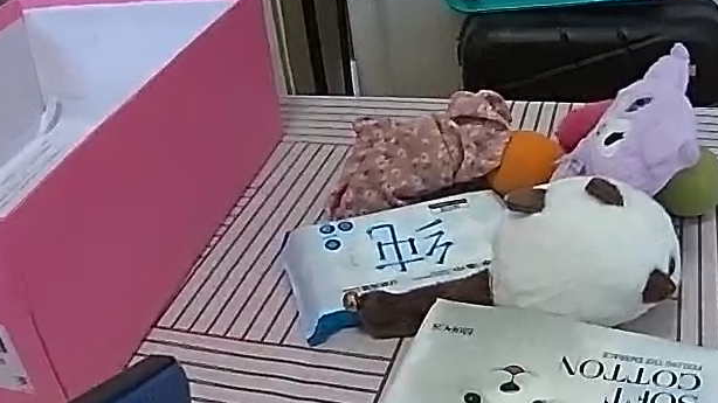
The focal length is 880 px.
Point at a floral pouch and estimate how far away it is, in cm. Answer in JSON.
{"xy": [420, 152], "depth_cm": 48.1}
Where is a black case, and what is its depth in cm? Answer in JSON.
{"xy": [595, 53], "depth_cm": 110.2}
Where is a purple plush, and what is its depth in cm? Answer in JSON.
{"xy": [642, 129], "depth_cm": 41.1}
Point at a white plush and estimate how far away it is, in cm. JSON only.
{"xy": [584, 251], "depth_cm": 36.4}
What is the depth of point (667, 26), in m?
1.099
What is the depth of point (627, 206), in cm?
37.0
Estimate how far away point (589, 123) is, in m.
0.513
